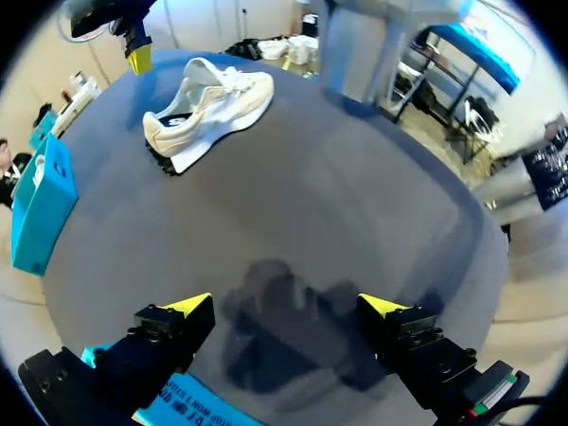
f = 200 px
Input: What distance separates the sneaker from the camera? (in metres)
Output: 0.277 m
